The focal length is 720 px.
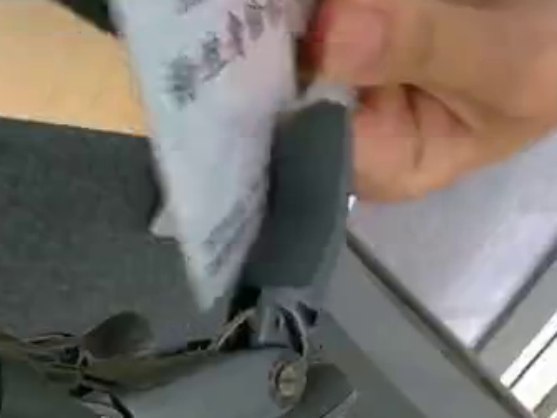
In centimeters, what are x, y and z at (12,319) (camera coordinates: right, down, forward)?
(-57.5, 23.8, 151.5)

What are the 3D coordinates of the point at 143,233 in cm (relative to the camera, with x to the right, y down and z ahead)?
(-29.9, 5.3, 156.6)

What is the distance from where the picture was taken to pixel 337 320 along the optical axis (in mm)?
1264

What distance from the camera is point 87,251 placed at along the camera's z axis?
4.945ft

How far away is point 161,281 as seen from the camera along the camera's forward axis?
1708 mm

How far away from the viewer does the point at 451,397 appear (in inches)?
47.62

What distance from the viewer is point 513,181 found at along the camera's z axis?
8.179 feet

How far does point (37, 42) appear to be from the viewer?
0.367 meters

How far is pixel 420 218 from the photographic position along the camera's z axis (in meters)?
2.277

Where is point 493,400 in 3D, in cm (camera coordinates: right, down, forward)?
(36.6, 32.8, 126.2)

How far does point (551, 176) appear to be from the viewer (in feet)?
8.656

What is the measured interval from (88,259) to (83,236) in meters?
0.078

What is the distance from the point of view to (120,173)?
1418 millimetres

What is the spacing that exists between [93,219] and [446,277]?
1578mm
